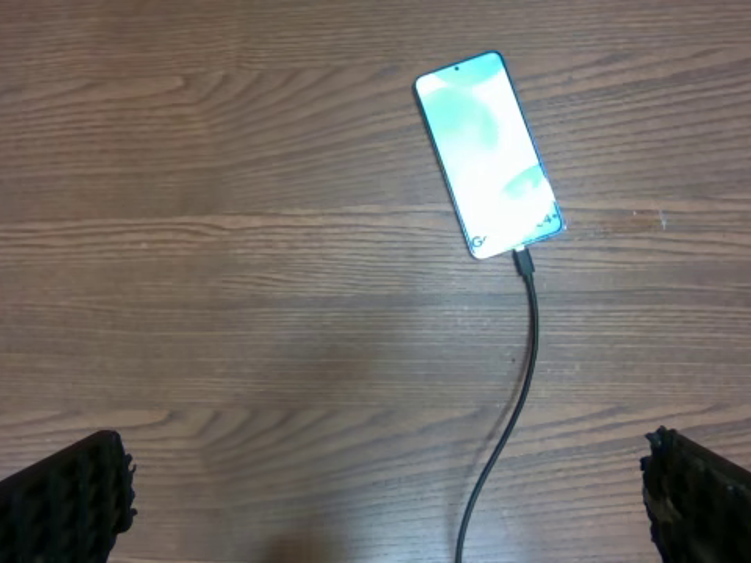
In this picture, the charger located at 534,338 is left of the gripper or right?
right
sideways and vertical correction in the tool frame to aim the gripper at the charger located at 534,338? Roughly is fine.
right 5in / down 6in
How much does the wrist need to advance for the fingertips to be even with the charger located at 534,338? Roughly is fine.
10in
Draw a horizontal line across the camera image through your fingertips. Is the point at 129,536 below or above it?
below
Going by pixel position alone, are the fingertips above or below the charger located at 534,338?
below
